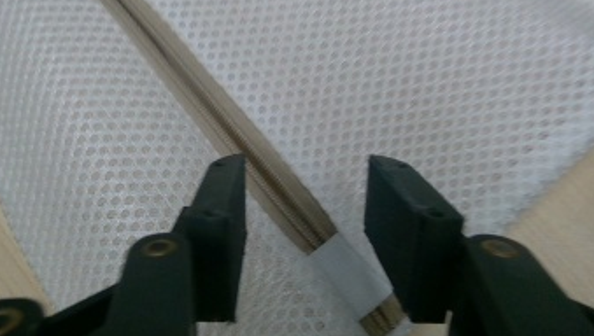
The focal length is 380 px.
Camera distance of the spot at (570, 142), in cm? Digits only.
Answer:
12.4
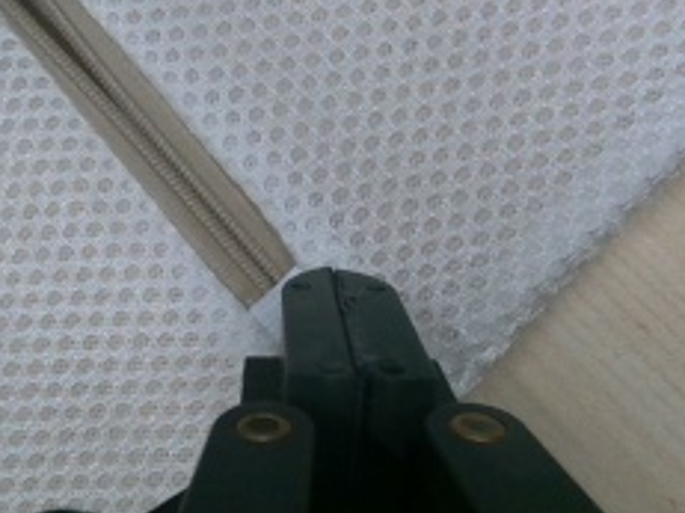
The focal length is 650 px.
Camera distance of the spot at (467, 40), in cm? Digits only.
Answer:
11.7
